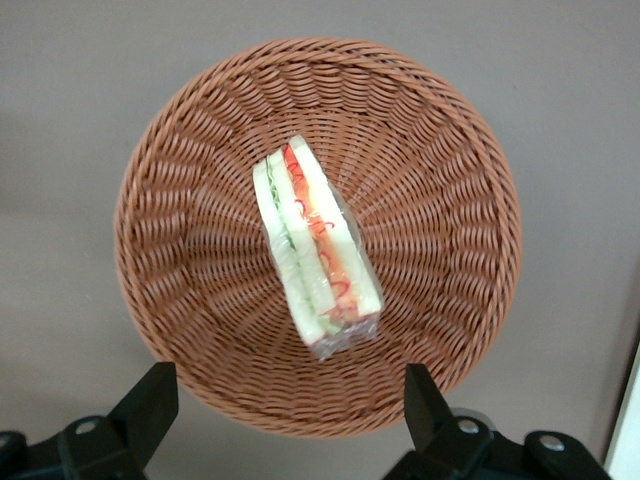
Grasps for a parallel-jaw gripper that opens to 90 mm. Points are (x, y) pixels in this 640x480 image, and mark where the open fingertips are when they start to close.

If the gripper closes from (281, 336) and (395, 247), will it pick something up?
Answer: Yes

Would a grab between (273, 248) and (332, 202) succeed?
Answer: No

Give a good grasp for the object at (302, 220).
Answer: [[256, 283], [379, 225]]

